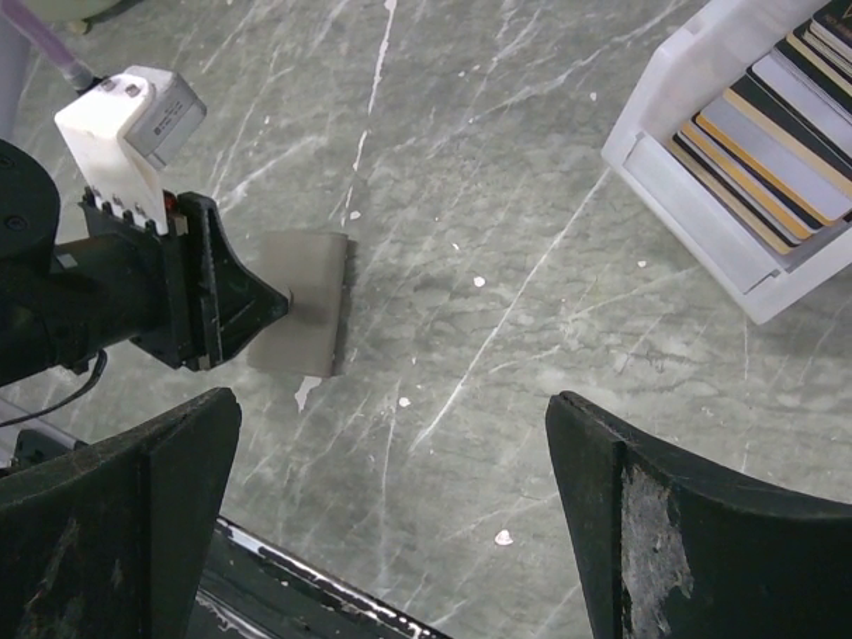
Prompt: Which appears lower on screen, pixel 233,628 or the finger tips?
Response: pixel 233,628

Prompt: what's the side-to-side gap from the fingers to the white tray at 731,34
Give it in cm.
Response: right 14.7

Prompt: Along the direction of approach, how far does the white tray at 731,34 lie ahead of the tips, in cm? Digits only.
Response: 18.1

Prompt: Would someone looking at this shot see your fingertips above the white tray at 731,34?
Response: no

